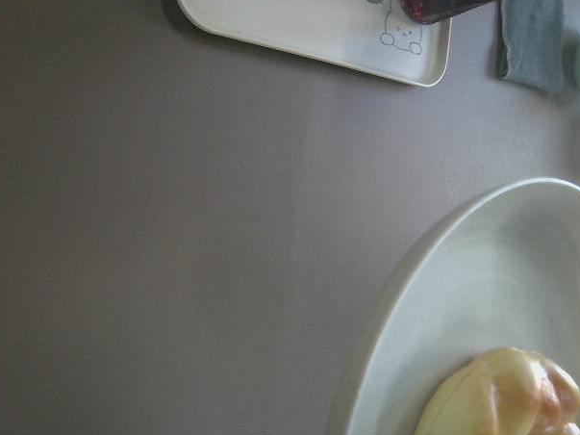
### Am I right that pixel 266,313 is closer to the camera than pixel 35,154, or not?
No.

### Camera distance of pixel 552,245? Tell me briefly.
Approximately 8.9 in.

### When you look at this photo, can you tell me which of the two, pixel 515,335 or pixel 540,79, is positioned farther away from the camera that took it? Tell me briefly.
Pixel 540,79 is further.

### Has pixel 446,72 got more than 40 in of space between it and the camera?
No.

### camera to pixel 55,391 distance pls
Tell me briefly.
12.9 in from the camera.

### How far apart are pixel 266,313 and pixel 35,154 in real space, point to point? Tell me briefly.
They're about 9.2 in apart.

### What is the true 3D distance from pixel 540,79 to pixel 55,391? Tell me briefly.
Straight line: 25.5 in.

